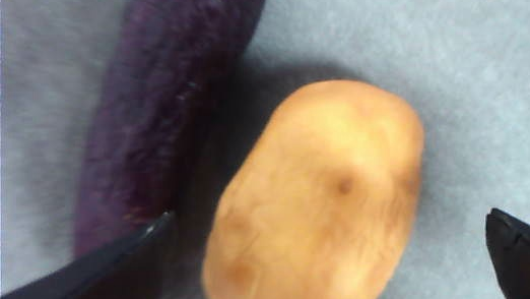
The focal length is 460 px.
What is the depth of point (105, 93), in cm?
16.2
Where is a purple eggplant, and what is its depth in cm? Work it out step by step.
Position in the image: (197, 2)
Edge pixels: (110, 64), (209, 109)
Apparent size = sqrt((209 - 110)**2 + (109 - 64)**2) = 109 px
Real size ~ 3.8 cm
Depth = focal length * real size / apparent size = 460 * 3.8 / 109 = 16.0 cm
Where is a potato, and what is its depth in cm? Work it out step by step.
Position in the image: (308, 241)
Edge pixels: (233, 177), (394, 268)
Apparent size = sqrt((394 - 233)**2 + (268 - 177)**2) = 185 px
Real size ~ 5.7 cm
Depth = focal length * real size / apparent size = 460 * 5.7 / 185 = 14.2 cm
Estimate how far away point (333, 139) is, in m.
0.14
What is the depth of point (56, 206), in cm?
19.1
